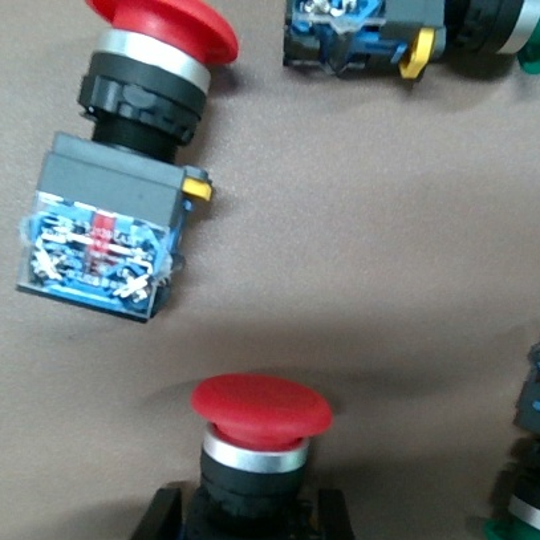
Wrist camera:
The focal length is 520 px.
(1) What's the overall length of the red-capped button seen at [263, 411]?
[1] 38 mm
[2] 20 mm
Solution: [1] 38 mm
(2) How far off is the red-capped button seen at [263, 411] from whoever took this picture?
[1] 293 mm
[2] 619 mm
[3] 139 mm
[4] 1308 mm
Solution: [3] 139 mm
